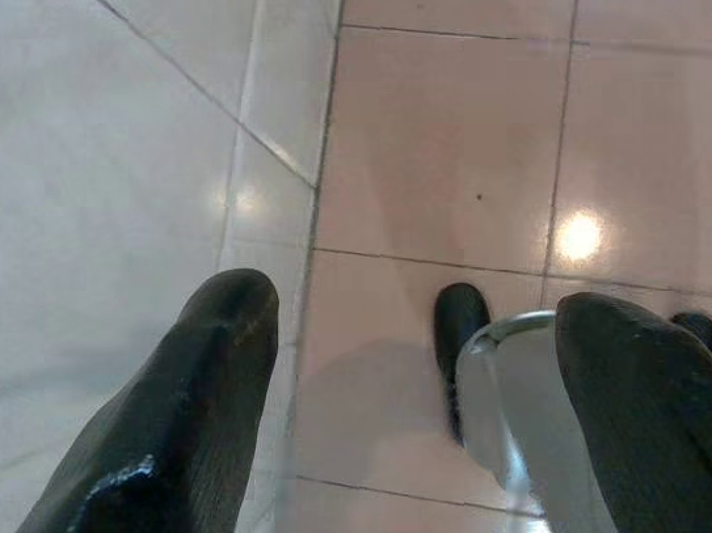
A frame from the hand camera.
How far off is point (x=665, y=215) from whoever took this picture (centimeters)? It's about 61.0 centimeters away.
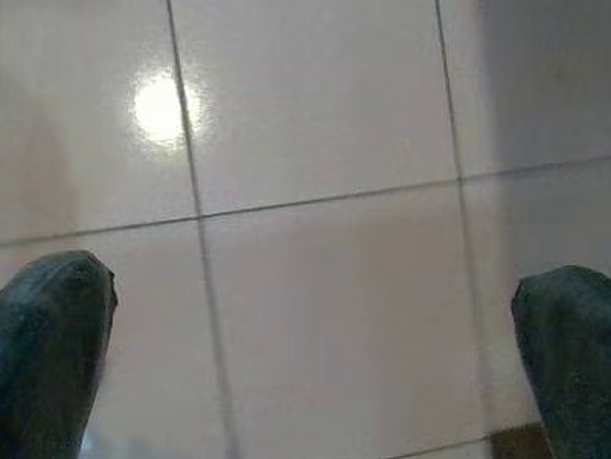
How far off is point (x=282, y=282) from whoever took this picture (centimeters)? It's about 67.5 centimeters away.
